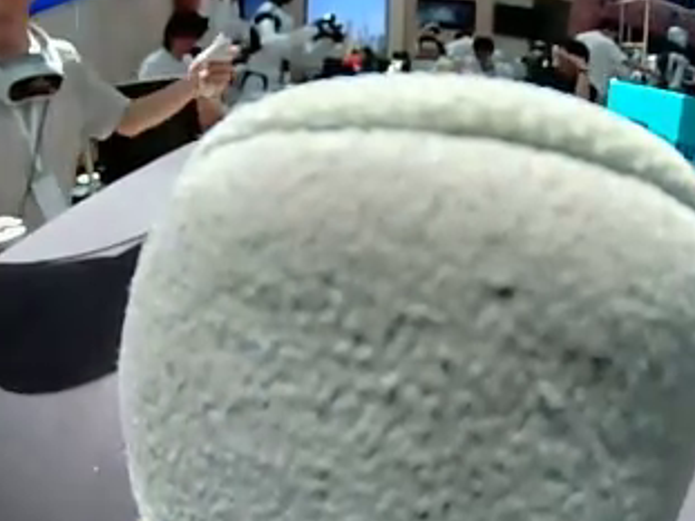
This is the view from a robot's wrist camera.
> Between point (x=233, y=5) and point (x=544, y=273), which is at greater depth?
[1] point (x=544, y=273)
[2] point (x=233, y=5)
2
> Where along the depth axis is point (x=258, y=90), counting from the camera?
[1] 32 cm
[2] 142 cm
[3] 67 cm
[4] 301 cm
4
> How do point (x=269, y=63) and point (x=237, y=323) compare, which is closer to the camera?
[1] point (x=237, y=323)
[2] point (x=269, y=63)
1
